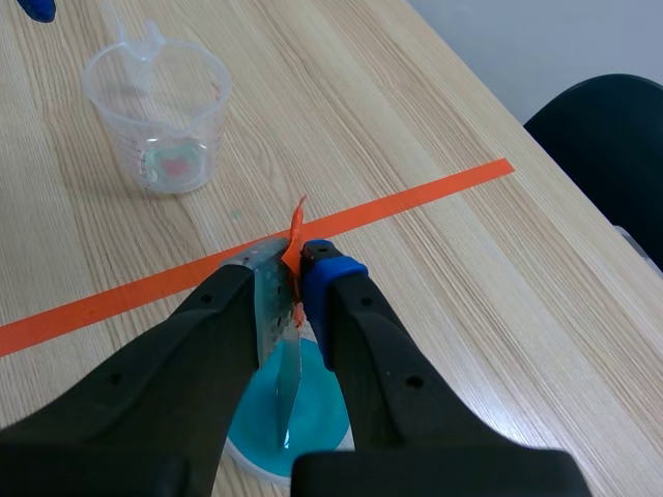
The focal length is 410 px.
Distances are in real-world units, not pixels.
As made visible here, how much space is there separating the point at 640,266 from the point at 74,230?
532 mm

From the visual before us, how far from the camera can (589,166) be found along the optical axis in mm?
504

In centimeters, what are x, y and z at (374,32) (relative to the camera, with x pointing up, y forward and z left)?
(27.7, 52.2, -4.8)

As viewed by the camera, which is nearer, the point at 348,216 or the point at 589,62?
the point at 348,216

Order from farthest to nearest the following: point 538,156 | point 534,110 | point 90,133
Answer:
point 534,110
point 538,156
point 90,133

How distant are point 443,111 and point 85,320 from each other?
16.25 inches

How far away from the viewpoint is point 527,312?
1.170 ft

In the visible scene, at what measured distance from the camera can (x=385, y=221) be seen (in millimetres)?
370

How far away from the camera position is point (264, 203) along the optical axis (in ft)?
1.147

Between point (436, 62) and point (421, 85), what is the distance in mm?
60

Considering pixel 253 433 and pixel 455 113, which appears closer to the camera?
pixel 253 433

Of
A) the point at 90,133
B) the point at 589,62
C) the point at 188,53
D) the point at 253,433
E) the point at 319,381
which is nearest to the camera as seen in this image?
the point at 253,433

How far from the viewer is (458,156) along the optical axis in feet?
1.437

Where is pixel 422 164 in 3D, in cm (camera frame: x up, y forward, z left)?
(8.5, 41.9, -8.7)

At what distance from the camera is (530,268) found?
0.383 m

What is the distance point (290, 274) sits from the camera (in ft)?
0.404

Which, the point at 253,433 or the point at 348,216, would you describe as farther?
the point at 348,216

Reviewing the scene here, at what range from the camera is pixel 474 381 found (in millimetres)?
311

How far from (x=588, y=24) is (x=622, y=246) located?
0.575m

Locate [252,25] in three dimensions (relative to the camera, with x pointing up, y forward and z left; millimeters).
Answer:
(260, 472, 100)

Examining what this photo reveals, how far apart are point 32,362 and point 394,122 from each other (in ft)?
1.244

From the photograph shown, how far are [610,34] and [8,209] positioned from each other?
0.974 meters

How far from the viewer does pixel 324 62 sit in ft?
1.531
